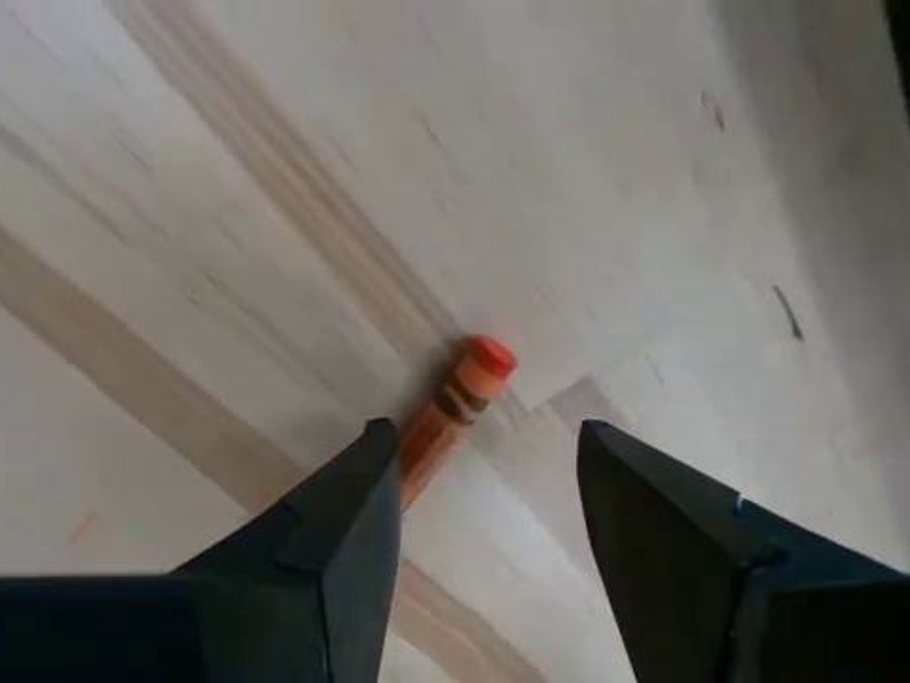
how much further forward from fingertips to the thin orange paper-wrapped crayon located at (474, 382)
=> 0.2 in
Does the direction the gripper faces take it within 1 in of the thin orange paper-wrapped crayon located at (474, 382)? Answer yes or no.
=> yes
